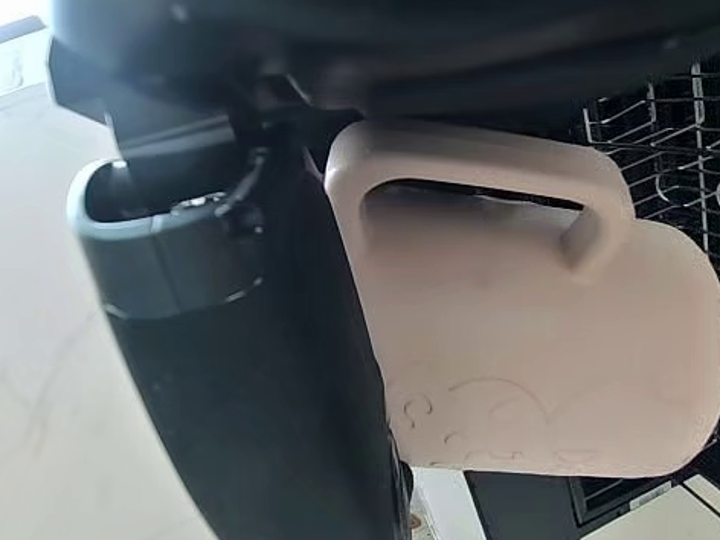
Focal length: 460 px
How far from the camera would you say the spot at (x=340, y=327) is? The camera is 6.2 centimetres from the spot at (x=340, y=327).
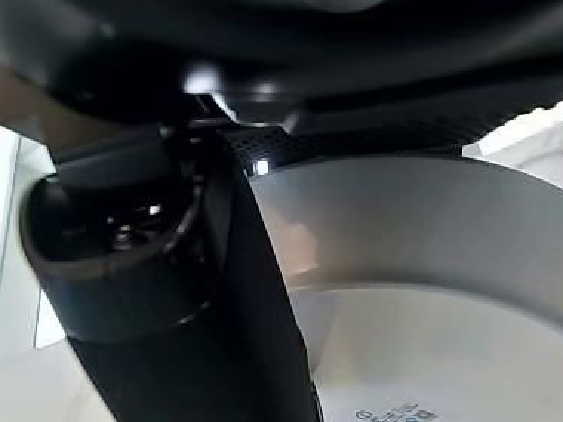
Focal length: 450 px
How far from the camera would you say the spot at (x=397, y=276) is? The camera is 10.5 centimetres from the spot at (x=397, y=276).
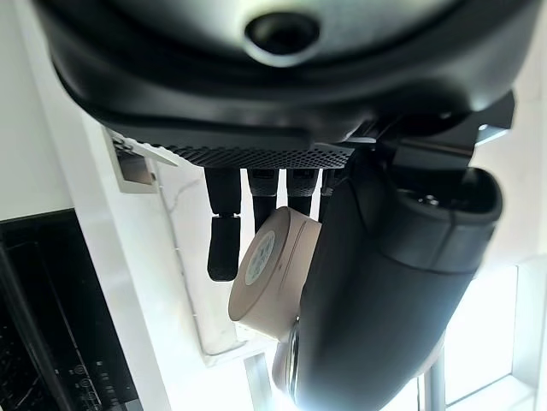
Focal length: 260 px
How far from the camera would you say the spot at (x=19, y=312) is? The camera is 35.4 centimetres from the spot at (x=19, y=312).
